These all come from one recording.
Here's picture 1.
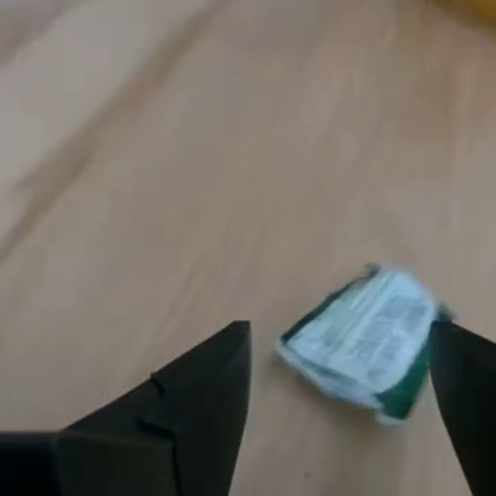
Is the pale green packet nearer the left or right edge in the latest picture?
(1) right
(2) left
1
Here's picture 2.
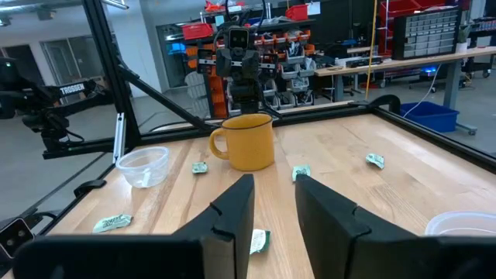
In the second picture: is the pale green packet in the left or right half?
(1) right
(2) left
2
